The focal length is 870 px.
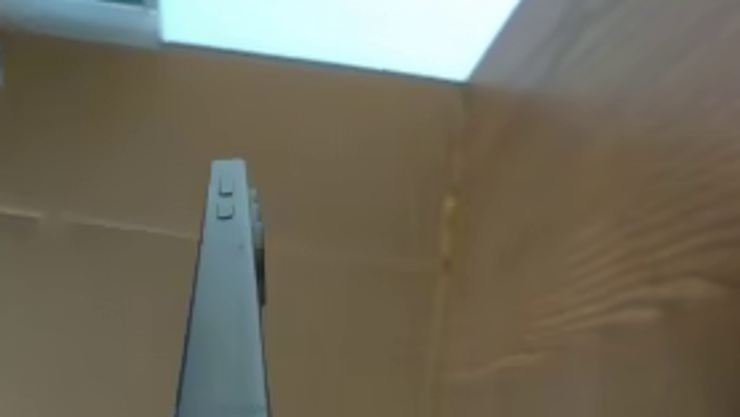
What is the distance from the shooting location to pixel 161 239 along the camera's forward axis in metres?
0.868

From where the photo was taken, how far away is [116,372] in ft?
2.707

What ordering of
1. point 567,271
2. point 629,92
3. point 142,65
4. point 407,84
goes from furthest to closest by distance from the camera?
point 407,84 → point 142,65 → point 567,271 → point 629,92

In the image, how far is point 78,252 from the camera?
0.845 m

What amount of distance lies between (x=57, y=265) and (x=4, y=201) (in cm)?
8.8

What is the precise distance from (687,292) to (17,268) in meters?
0.630

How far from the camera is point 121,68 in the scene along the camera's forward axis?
35.55 inches

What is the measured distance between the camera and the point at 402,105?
3.158ft

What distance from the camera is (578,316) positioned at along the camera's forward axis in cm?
57.1

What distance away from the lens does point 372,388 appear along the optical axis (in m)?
0.888

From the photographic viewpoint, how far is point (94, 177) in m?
0.868

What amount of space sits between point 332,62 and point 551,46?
0.304 metres

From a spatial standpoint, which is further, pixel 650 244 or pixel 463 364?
pixel 463 364

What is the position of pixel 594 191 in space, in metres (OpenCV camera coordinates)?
(0.138, -0.010, 0.586)

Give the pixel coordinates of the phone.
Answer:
[225, 367]

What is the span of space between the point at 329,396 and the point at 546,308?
320mm

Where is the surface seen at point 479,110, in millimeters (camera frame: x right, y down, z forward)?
(102, -95, 896)
